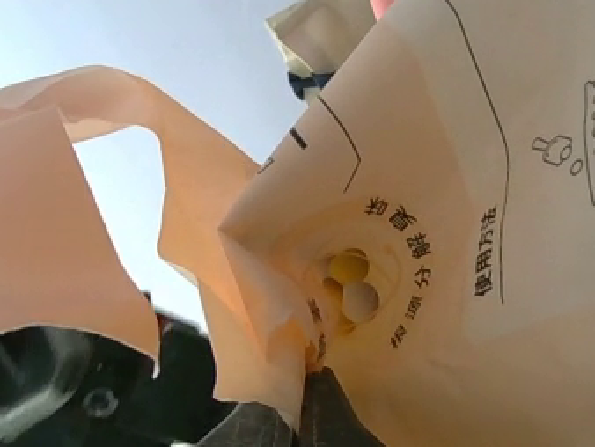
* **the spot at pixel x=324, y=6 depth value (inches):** 28.5
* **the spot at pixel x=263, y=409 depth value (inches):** 4.2
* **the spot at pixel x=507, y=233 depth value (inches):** 4.7
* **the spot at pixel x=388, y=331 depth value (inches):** 5.2
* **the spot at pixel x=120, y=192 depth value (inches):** 40.7
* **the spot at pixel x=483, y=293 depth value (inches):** 4.7
